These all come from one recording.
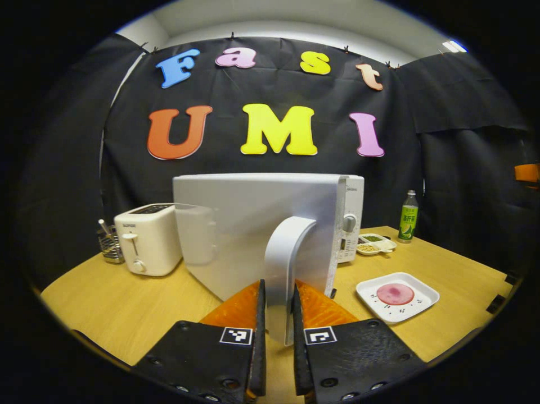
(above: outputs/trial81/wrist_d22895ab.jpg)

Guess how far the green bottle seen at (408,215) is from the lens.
about 18.3 inches

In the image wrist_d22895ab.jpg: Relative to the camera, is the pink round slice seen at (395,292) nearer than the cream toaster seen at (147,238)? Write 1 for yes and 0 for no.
1

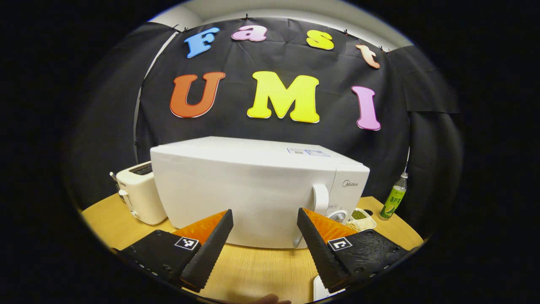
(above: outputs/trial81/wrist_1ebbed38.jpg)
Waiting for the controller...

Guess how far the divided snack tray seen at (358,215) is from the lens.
about 13.8 inches

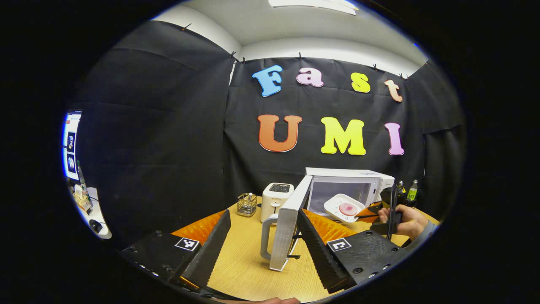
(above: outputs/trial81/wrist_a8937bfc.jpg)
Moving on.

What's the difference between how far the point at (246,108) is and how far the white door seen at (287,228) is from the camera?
about 30.3 inches

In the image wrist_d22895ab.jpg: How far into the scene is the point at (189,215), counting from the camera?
about 9.9 inches

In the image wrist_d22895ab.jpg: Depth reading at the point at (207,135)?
about 27.7 inches

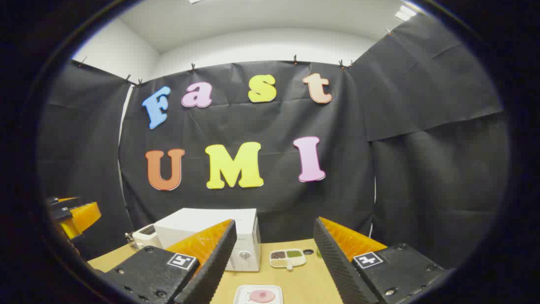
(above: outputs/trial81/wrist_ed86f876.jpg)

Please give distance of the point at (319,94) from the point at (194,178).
about 41.1 inches

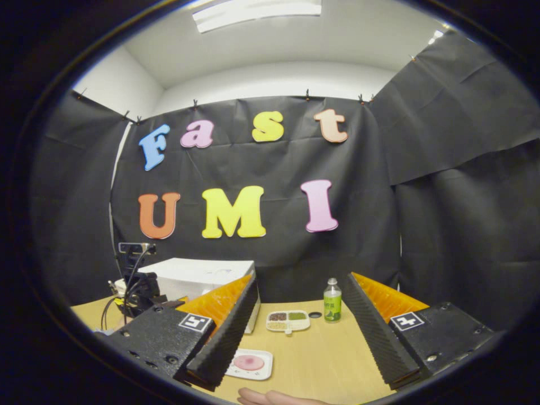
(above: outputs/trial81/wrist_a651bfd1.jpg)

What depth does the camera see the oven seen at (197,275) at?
about 21.3 inches

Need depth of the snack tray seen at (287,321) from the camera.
about 21.7 inches

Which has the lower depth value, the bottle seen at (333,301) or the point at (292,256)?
the bottle seen at (333,301)

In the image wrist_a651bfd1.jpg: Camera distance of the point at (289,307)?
about 27.4 inches

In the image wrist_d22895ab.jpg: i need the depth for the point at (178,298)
about 10.0 inches

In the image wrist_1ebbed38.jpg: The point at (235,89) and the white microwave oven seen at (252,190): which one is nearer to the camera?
the white microwave oven seen at (252,190)

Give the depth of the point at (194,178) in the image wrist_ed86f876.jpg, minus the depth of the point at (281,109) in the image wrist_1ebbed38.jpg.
12.3 inches

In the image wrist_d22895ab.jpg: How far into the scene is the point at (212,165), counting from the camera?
about 28.4 inches

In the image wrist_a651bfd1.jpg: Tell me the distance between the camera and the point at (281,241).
about 35.0 inches

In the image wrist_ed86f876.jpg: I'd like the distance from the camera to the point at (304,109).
about 39.3 inches

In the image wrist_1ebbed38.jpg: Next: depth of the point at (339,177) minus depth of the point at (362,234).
about 4.4 inches

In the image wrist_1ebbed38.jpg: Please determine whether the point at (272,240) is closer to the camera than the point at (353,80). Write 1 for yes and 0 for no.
1

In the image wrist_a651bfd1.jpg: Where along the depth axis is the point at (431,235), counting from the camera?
about 21.9 inches

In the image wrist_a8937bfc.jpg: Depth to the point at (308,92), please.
about 35.0 inches

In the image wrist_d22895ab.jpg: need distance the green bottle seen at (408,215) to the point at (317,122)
about 24.3 inches

